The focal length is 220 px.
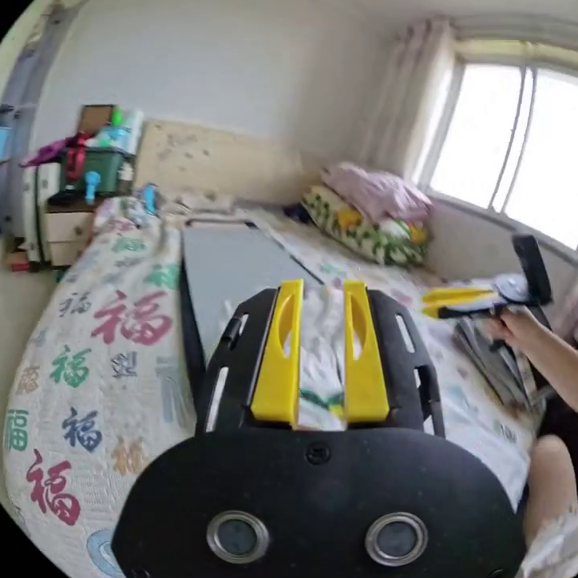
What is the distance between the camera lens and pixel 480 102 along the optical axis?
3.920 ft

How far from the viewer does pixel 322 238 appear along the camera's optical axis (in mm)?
1786

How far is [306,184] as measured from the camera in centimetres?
240.6

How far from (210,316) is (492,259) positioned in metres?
1.888

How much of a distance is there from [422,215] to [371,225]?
55.9cm

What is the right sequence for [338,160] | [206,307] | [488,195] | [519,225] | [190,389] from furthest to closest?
[338,160] → [488,195] → [519,225] → [206,307] → [190,389]

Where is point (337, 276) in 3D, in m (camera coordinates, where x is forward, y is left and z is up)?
(1.147, -0.251, 0.064)

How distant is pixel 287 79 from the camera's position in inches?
67.95

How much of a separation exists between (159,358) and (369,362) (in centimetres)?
56.5

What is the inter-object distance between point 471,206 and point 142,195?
8.537 feet

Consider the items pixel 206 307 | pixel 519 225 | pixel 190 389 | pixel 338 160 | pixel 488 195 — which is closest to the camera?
pixel 190 389

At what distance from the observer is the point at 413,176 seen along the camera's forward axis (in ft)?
5.996

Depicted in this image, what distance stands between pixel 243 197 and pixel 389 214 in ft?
4.820

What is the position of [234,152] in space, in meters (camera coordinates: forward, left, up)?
(1.947, 0.578, 1.318)

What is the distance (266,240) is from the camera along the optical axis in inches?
53.60

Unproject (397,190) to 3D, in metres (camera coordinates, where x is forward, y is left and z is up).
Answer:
(1.448, -0.804, 0.743)

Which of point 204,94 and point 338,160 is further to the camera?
point 338,160

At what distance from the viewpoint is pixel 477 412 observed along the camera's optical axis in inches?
18.39

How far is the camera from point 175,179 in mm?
1826

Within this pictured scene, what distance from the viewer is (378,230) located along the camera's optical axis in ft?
4.746

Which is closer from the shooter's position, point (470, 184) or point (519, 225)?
point (519, 225)

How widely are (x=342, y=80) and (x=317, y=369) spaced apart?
2991 mm
